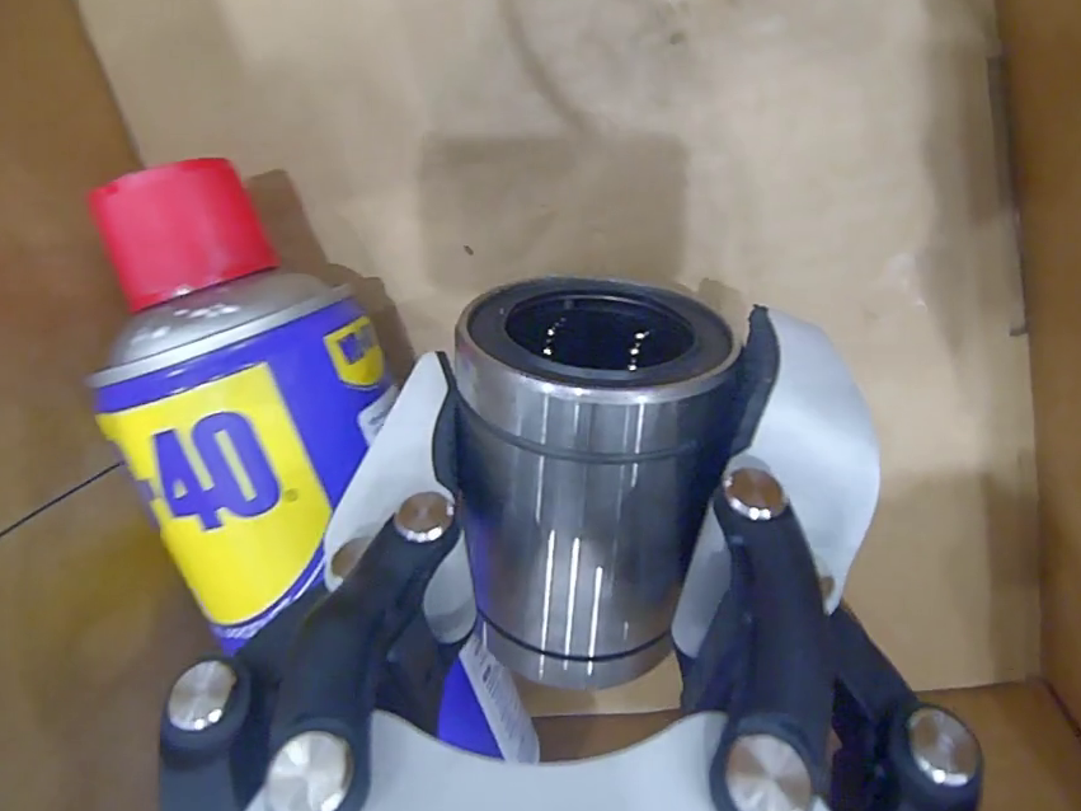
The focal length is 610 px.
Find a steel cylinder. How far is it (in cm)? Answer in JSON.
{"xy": [576, 504], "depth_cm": 10.1}
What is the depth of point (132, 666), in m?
0.14
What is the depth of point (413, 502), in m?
0.09
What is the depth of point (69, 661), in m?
0.12
